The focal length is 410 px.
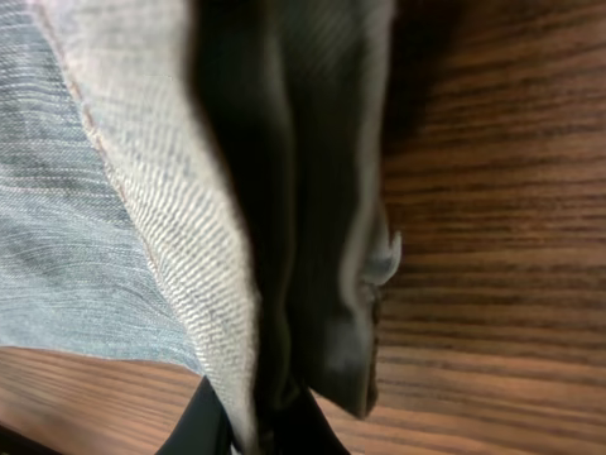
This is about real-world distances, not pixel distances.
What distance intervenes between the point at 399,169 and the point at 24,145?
3.34 inches

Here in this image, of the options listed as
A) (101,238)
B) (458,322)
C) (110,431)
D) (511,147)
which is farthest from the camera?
(110,431)

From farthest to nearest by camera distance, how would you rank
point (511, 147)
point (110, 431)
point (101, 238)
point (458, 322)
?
point (110, 431), point (101, 238), point (458, 322), point (511, 147)

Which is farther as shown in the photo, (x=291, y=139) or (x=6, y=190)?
(x=6, y=190)

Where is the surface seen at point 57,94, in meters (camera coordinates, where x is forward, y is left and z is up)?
(0.078, 0.050, 0.027)

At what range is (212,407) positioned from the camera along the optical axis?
0.219 feet

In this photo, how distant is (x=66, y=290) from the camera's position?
12.1 cm

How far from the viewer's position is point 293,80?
5.7cm

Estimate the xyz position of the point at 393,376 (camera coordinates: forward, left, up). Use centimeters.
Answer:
(9.5, -2.0, -3.3)

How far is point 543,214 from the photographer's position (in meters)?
0.06

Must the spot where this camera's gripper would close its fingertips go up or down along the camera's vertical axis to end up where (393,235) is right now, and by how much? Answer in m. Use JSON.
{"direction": "up", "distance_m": 0.033}

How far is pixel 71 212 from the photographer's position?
98 mm

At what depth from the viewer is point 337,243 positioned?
0.232 ft

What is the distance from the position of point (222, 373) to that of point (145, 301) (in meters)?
0.05

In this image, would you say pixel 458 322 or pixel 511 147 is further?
pixel 458 322

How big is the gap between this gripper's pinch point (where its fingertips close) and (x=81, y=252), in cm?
5.9

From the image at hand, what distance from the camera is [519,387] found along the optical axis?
8.3 cm

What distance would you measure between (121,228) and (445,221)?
0.07 meters

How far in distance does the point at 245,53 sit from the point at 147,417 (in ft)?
0.63

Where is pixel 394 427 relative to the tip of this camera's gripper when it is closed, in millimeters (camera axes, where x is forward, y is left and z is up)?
(14, -34, -17)

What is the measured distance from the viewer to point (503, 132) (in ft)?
0.18

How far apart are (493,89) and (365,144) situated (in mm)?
18

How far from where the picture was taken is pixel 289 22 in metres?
0.05

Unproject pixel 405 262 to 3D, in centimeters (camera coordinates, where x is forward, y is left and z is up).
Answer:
(7.4, -1.8, -0.6)

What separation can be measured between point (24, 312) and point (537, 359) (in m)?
0.16

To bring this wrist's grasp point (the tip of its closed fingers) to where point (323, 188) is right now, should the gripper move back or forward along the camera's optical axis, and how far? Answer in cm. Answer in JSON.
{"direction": "back", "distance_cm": 2.8}

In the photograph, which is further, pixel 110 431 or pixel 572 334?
pixel 110 431
